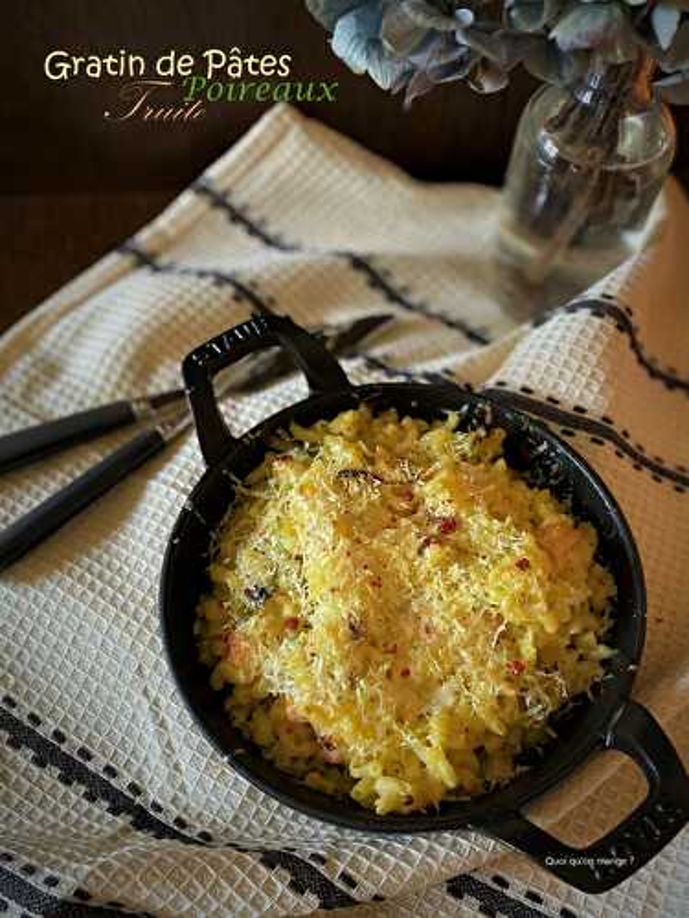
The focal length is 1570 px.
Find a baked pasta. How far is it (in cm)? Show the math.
Position in the image: (401, 608)
Edge pixels: (217, 535), (588, 685)
Size in pixels = sqrt((588 - 217)**2 + (685 - 535)**2) = 400 px
Real size ~ 15.1 cm
Depth = focal length * real size / size in pixels = 1570 * 15.1 / 400 = 59.3 cm
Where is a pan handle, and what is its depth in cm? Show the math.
Position in the image: (239, 349)
Edge pixels: (190, 404), (315, 338)
Size in pixels = sqrt((315 - 190)**2 + (404 - 338)**2) = 141 px
Real size ~ 5.6 cm
Depth = focal length * real size / size in pixels = 1570 * 5.6 / 141 = 62.4 cm
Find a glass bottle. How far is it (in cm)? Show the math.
Position in the image: (585, 175)
Edge pixels: (535, 283), (640, 55)
Size in pixels = sqrt((640 - 535)**2 + (283 - 55)**2) = 251 px
Real size ~ 11.1 cm
Depth = focal length * real size / size in pixels = 1570 * 11.1 / 251 = 69.4 cm
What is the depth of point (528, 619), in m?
0.583
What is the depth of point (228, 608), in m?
0.607
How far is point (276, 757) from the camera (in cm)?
58.6
